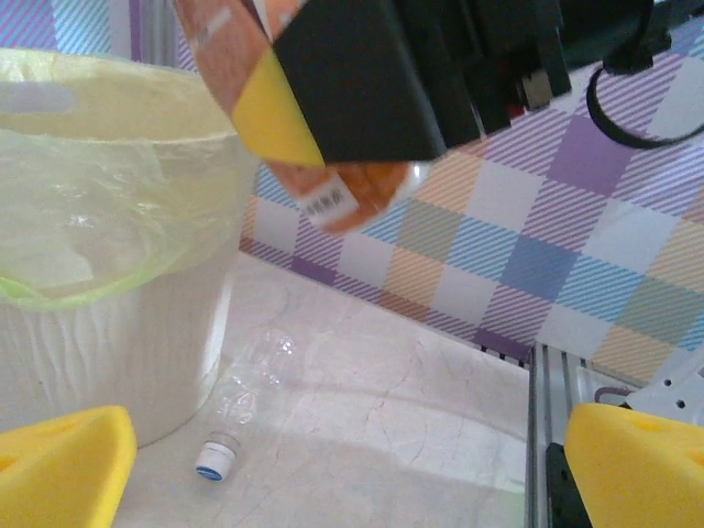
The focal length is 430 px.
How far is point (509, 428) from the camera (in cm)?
52.0
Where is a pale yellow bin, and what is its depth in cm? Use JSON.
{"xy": [128, 173], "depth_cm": 24.5}
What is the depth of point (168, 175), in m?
0.261
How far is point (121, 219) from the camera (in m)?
0.257
